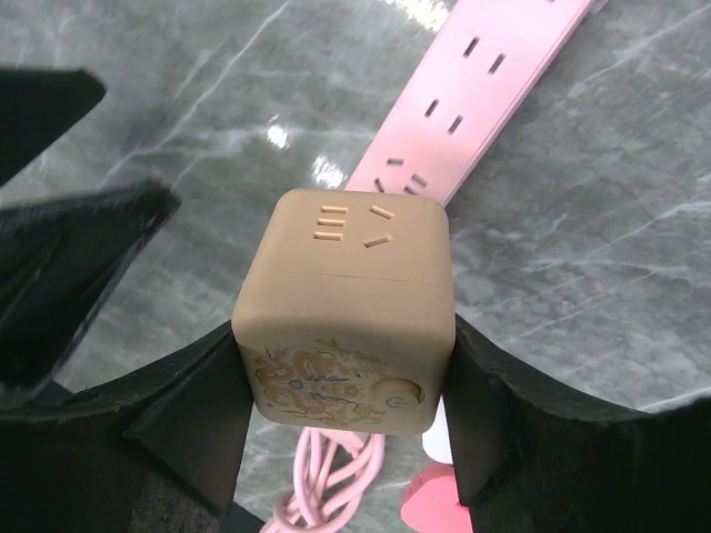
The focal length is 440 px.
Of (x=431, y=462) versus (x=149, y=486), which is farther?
(x=431, y=462)

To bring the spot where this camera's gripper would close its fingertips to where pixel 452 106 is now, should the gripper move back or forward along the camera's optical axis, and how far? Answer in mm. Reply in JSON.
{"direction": "forward", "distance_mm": 38}

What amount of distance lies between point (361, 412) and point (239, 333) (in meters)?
0.044

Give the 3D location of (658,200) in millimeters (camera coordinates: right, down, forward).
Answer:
(143, -31, 211)

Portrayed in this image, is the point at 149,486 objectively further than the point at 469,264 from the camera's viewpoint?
No

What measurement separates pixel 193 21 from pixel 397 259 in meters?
0.188

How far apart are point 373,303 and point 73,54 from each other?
0.248 m

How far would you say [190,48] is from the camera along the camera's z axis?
228mm

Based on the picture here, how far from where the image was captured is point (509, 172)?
22.0 centimetres

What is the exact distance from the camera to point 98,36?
0.771 ft

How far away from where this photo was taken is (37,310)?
13.8 cm

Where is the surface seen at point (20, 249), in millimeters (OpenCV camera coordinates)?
(-99, -4, 125)

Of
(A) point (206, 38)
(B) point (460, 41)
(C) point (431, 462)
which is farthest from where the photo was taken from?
(C) point (431, 462)

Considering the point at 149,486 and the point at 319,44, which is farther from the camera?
the point at 319,44

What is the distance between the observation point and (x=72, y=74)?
0.612 feet

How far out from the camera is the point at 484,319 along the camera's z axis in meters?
0.253

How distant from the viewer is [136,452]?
70 millimetres

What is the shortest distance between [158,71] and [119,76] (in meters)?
0.025

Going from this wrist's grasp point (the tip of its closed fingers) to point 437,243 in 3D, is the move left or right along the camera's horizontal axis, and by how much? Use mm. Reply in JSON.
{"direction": "right", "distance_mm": 26}

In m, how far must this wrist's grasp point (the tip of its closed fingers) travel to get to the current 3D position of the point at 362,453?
0.164

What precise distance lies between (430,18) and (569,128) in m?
0.083

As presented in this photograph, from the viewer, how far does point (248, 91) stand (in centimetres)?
23.1

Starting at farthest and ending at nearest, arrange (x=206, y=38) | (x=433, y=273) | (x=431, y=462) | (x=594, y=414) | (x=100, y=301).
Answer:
(x=431, y=462)
(x=206, y=38)
(x=100, y=301)
(x=433, y=273)
(x=594, y=414)

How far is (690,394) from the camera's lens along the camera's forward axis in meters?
0.245

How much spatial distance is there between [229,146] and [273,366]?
0.548 ft

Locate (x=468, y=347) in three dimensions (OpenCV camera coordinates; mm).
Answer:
(26, 20, 107)

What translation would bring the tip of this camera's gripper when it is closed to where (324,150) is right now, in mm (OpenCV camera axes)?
(-15, -79, 85)
